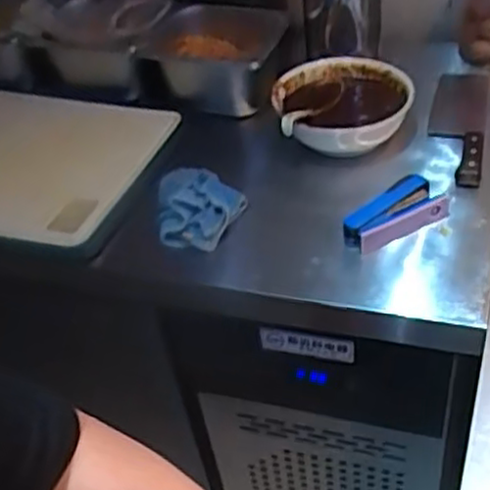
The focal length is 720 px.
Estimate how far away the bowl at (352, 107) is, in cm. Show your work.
Opposite edges: (271, 99), (414, 99)
Physical size ≈ 18.6 cm
Size in pixels = 414 - 271 = 143 px
Depth = focal length * physical size / size in pixels = 720 * 18.6 / 143 = 93.7 cm
